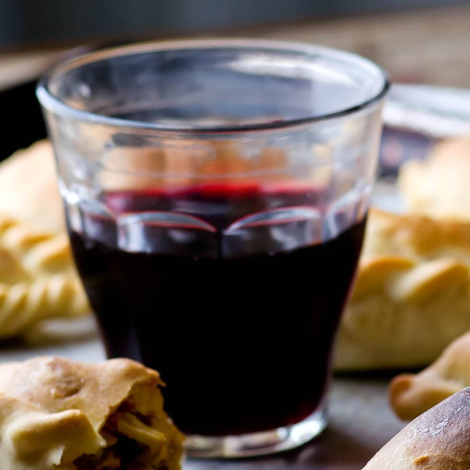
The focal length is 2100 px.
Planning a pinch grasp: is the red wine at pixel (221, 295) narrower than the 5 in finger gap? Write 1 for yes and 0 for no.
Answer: 1
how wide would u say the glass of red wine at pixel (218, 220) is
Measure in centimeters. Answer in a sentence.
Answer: A grasp on the glass of red wine at pixel (218, 220) requires a jaw opening of about 10.2 cm.
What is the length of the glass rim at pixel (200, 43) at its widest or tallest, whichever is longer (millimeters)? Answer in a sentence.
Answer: In the real world, the longest dimension of the glass rim at pixel (200, 43) is about 91 mm.
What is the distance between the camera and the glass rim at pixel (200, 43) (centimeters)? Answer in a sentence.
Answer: From the viewpoint of this photo, the glass rim at pixel (200, 43) is 56.5 cm away.
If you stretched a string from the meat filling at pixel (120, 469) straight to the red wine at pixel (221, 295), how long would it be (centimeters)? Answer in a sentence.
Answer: From the meat filling at pixel (120, 469) to the red wine at pixel (221, 295) it is 5.1 cm.
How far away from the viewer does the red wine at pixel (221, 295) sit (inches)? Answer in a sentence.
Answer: The estimated depth of the red wine at pixel (221, 295) from the camera is 19.9 in.
